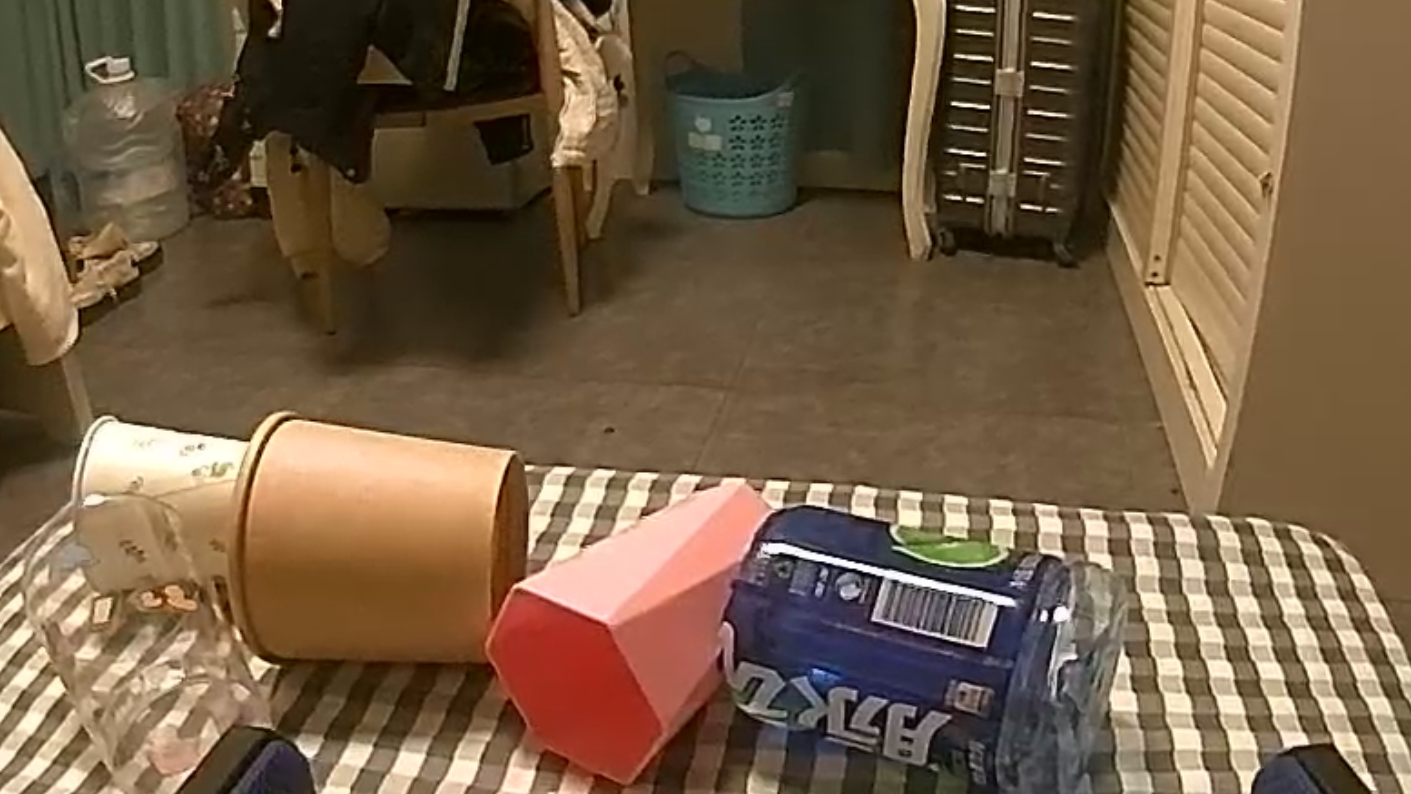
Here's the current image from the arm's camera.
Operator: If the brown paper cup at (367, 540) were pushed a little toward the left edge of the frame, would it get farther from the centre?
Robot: yes
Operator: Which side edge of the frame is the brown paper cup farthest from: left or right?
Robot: right
